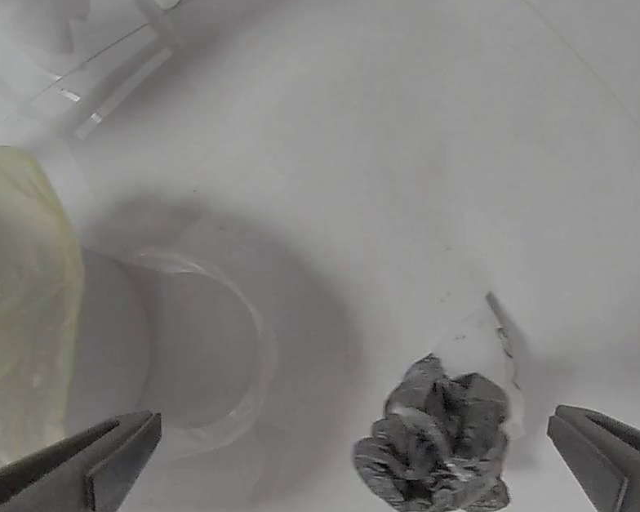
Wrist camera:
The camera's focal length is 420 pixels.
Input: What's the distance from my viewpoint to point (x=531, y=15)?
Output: 38.4 centimeters.
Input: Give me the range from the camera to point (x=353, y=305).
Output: 35.3 centimeters.
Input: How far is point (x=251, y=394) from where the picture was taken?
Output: 35.0 centimeters.
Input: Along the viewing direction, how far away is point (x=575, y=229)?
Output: 33.5 centimeters.
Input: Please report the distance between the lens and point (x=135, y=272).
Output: 39.0 centimeters.
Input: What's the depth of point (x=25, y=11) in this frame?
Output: 51.6 centimeters.
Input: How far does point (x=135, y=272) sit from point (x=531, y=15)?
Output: 49.1 centimeters.
